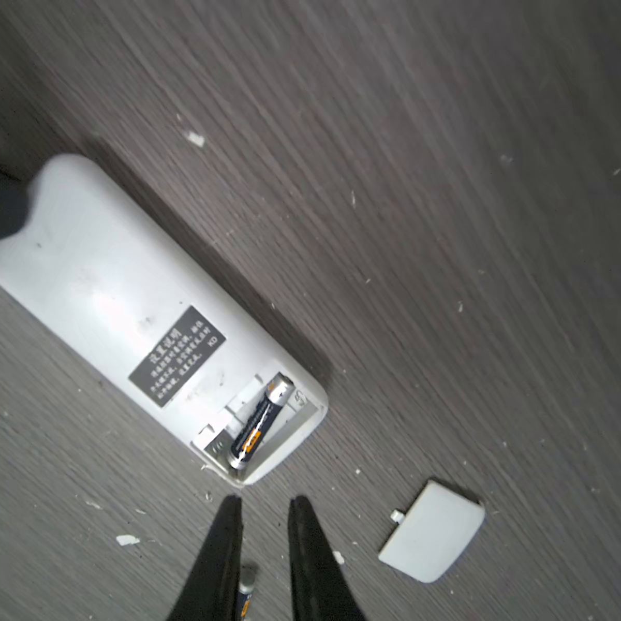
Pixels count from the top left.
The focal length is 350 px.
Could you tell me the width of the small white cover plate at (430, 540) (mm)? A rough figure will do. 34 mm
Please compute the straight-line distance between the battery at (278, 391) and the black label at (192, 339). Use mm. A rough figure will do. 38 mm
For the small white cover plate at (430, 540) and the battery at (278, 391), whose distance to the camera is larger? The small white cover plate
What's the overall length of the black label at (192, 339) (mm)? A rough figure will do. 36 mm
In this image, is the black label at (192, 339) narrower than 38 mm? Yep
